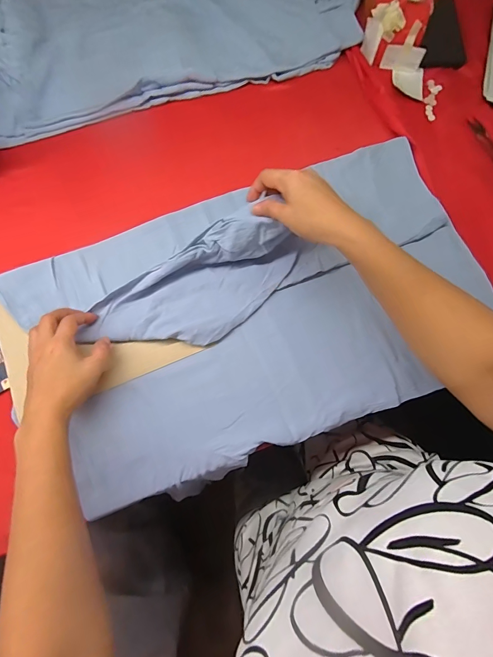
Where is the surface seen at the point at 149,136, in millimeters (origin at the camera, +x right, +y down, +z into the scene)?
(-157, -310, 537)

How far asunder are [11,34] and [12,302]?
0.446m

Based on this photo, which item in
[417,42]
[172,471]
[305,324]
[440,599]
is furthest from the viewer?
[417,42]

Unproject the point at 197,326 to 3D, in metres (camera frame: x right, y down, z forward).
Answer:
(-0.063, -0.003, 0.431)

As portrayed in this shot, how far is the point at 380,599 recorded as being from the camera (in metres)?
0.211

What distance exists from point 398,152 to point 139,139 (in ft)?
1.326

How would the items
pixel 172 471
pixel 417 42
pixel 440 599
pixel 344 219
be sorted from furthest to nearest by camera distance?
pixel 417 42, pixel 172 471, pixel 344 219, pixel 440 599

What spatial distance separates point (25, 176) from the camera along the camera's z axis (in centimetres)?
51.4

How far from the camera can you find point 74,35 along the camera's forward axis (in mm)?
551

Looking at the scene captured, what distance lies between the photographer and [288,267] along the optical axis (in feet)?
1.525

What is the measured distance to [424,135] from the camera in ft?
1.760

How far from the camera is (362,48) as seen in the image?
1.872ft

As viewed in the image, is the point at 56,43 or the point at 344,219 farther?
the point at 56,43

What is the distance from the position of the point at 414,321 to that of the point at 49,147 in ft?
1.901

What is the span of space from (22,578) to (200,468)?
0.185 meters

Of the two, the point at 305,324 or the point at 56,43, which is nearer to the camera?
the point at 305,324

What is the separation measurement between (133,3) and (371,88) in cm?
44.4

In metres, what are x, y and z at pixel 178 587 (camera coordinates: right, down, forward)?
(-0.168, 0.634, 0.863)

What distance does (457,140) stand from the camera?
1.767 feet

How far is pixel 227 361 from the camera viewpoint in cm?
44.2

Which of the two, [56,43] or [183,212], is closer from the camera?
[183,212]

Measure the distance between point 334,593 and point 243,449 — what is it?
0.634 ft

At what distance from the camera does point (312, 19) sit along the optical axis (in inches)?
22.40
